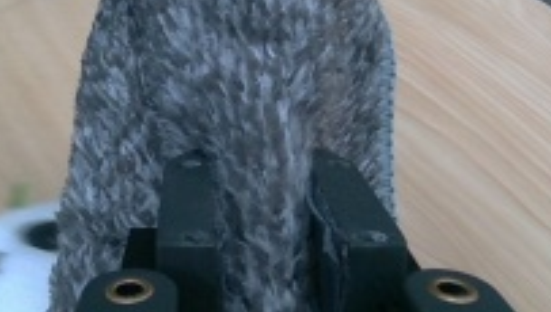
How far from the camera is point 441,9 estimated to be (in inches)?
15.86

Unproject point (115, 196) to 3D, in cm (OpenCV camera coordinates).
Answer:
(-2.7, 0.7, 9.7)

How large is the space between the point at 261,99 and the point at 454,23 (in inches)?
13.22

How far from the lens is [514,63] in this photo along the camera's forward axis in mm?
375

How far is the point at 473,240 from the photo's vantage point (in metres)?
0.30

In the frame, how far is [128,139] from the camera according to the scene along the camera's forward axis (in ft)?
0.32

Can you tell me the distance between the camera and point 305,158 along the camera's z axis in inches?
3.52

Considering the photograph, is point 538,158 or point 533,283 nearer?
point 533,283

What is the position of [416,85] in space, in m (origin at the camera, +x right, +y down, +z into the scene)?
(0.082, -0.042, 0.363)

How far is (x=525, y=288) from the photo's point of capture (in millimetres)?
291

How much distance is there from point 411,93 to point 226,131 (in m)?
0.29

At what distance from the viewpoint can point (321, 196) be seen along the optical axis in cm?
8.7

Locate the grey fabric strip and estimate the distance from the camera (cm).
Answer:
(245,42), 9.2 cm

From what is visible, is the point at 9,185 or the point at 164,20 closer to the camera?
the point at 164,20

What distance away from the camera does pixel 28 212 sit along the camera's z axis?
0.21 m

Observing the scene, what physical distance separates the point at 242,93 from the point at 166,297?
0.04 metres

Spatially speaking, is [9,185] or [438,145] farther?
[438,145]

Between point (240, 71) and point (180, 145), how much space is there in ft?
0.05
